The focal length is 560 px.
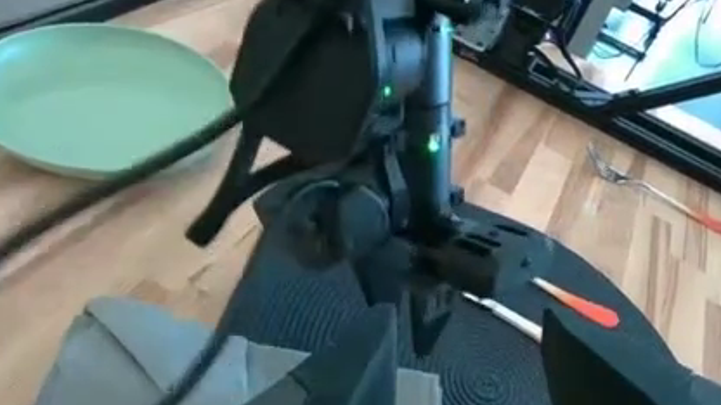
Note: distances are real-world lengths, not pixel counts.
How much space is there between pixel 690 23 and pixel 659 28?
0.288m

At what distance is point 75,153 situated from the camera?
1.539ft

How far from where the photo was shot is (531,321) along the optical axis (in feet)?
1.503

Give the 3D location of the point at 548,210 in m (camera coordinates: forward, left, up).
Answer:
(0.575, -0.199, -0.008)

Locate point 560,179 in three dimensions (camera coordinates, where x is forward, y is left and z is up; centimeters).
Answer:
(62.2, -22.9, 2.7)

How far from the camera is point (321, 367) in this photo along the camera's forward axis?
0.075 meters

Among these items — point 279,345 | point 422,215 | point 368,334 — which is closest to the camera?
point 368,334

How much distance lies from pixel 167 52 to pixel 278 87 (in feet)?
1.206

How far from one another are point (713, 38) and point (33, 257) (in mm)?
3028

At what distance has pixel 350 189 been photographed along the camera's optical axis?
0.282 meters

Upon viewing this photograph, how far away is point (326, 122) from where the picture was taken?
233 mm

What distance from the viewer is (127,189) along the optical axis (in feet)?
1.517

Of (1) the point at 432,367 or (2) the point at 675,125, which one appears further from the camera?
(2) the point at 675,125

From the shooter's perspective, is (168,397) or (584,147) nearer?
(168,397)

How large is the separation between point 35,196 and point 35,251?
5.3 centimetres

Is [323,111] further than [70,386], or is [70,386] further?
[70,386]

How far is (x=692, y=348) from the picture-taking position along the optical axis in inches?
19.01

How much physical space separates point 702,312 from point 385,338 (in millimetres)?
560

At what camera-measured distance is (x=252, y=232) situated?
0.460 metres

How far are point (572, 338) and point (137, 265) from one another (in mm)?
383

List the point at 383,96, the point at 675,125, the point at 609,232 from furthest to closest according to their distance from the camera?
1. the point at 675,125
2. the point at 609,232
3. the point at 383,96

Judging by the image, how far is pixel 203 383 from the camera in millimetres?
362

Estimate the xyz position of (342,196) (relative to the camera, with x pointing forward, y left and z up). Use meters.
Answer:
(0.278, 0.008, 0.003)
